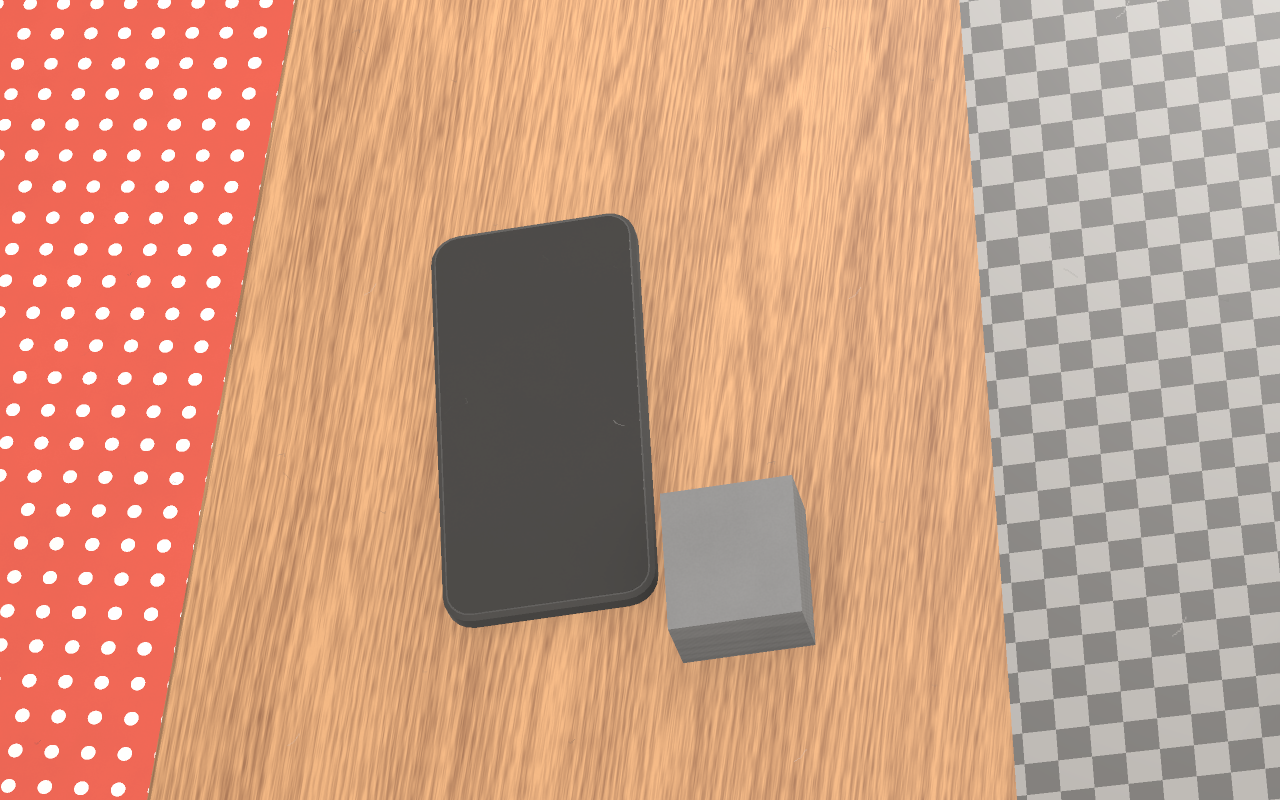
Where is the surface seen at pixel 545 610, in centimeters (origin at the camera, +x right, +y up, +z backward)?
(-3.1, -6.9, -158.7)

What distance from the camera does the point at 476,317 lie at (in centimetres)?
164.5

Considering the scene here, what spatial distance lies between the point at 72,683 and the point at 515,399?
2.488ft

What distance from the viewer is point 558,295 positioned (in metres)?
1.642

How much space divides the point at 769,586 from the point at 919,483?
0.226 ft

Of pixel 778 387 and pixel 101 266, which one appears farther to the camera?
pixel 101 266

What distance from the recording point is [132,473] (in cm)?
238.5

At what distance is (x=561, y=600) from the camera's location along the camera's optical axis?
158.6 cm

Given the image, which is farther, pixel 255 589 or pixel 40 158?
pixel 40 158

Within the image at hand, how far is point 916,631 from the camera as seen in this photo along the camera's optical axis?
156.4 cm

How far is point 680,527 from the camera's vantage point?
157.1 cm

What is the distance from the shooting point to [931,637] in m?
1.561

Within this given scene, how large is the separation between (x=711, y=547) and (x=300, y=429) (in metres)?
0.165

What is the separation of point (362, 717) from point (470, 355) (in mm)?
132

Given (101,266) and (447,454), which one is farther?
(101,266)

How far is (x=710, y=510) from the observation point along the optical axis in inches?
61.86

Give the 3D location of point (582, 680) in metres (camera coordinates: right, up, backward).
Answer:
(-0.019, -0.091, -1.580)
